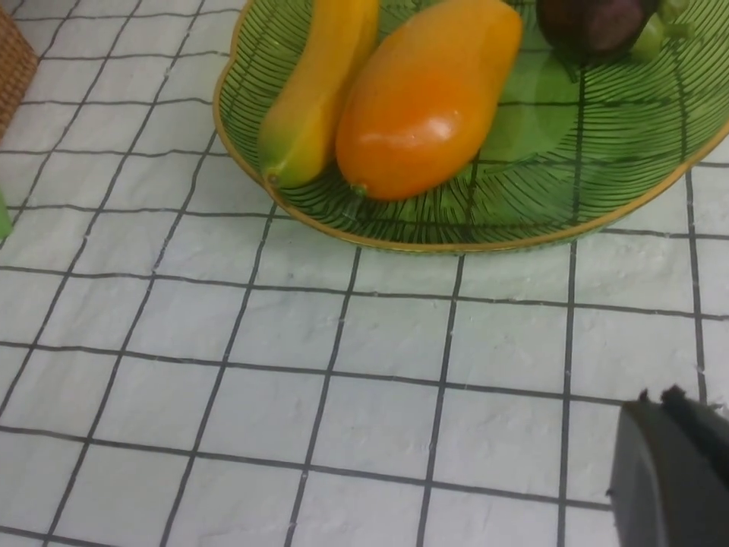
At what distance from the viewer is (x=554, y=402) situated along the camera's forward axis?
0.845 feet

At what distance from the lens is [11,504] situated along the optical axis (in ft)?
0.924

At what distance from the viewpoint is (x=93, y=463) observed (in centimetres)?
28.4

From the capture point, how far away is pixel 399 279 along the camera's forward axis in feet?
0.997

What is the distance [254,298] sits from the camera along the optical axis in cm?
31.4

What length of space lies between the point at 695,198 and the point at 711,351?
0.246 feet

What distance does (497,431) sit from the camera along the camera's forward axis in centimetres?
25.6

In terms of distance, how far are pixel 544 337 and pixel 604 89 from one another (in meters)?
0.145

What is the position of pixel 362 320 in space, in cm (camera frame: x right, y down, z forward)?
(-0.1, 2.0, 29.6)

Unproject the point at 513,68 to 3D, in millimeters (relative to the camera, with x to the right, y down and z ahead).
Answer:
(79, -108, 363)

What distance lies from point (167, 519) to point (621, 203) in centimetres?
22.1

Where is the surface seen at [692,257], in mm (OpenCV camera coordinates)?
(135, -6, 280)

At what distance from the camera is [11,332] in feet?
1.091

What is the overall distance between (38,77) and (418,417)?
0.339m

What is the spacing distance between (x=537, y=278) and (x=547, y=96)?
0.361ft

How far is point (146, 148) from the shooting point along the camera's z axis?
0.387m

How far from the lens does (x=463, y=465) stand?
25.2 centimetres

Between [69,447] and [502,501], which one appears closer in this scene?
[502,501]

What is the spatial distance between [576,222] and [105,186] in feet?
0.803

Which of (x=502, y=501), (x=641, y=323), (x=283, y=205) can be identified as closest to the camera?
(x=502, y=501)

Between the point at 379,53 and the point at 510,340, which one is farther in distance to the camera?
the point at 379,53

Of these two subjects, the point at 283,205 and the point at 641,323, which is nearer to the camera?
the point at 641,323

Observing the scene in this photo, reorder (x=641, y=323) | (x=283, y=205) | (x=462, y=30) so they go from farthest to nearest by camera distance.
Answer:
(x=462, y=30) → (x=283, y=205) → (x=641, y=323)
